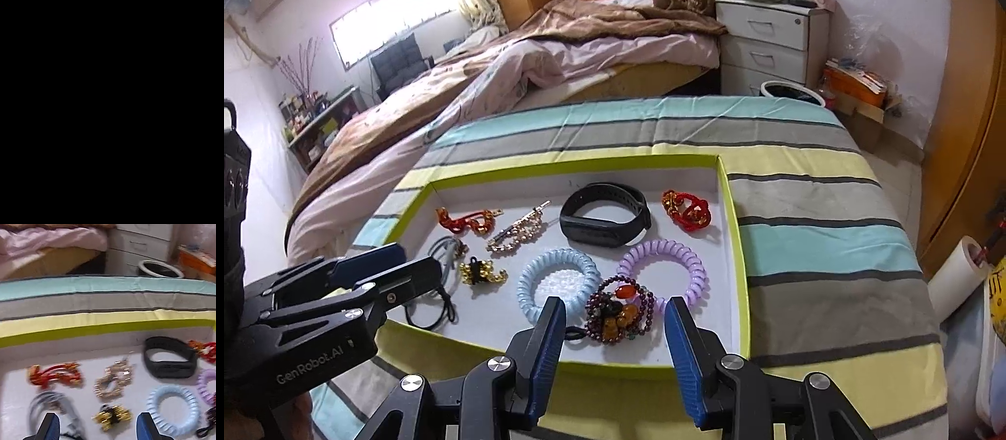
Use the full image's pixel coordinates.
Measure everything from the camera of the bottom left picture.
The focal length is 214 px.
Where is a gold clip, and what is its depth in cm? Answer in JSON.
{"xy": [110, 416], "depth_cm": 16.9}
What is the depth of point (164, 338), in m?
0.241
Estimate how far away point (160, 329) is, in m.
0.243
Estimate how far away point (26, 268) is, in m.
0.752
